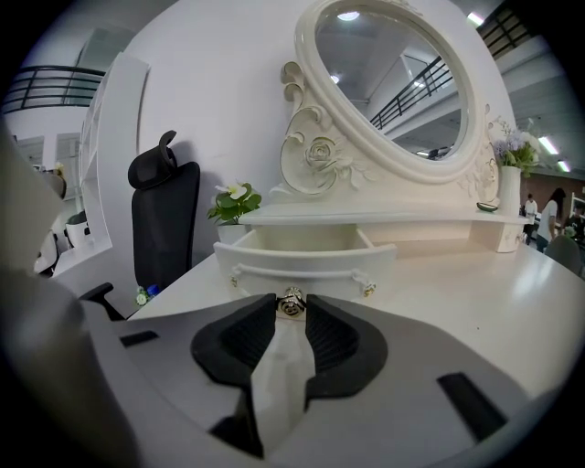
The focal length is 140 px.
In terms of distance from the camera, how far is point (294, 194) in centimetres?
28.6

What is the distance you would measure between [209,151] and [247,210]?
33.9 cm

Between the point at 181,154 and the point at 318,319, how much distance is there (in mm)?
657

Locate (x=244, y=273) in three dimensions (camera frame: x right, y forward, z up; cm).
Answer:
(-4.5, 12.4, -4.2)

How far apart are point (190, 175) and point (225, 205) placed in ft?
0.823

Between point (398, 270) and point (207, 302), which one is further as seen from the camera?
point (398, 270)

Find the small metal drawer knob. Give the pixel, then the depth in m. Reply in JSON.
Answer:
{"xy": [292, 304], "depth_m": 0.102}

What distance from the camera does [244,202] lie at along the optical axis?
22.7cm

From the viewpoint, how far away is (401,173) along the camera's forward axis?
0.749 feet

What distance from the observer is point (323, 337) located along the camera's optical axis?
7.9 centimetres

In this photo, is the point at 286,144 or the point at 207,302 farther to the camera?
the point at 286,144

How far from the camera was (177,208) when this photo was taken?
34.3 centimetres

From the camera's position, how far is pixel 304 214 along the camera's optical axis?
0.168 m

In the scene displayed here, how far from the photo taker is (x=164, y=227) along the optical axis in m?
0.364

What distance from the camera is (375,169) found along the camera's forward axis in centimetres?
24.2

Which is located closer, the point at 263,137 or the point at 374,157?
the point at 374,157

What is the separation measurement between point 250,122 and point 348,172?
31.3cm

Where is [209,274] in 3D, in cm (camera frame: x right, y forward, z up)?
(-14.5, 21.5, -7.9)

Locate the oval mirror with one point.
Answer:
(394, 77)
